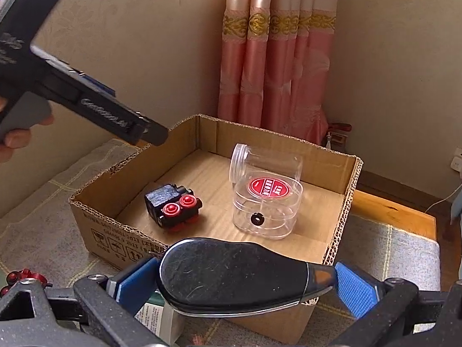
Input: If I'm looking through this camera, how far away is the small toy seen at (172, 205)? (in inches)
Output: 13.2 inches
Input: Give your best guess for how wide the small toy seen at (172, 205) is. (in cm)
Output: 5.4 centimetres
